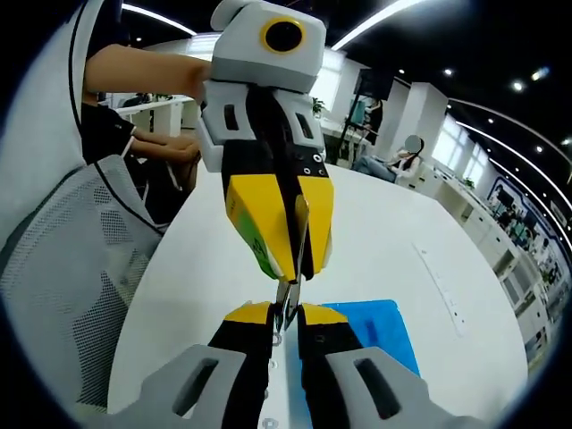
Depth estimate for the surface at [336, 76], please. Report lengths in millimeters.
3219 mm
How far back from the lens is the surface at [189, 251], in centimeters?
26.2 cm
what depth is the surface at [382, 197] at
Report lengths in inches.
25.0 in
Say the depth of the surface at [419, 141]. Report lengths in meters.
1.863 m
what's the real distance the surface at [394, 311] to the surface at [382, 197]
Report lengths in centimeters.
52.4 cm
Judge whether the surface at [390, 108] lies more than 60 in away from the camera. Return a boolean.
true
